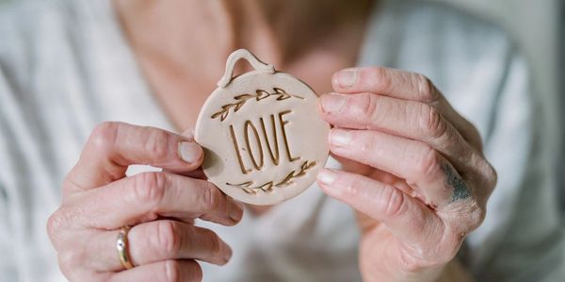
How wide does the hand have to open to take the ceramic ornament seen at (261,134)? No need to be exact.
58 mm.
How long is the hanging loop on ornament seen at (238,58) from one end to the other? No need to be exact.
26 mm.
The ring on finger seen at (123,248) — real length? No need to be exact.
19 mm.
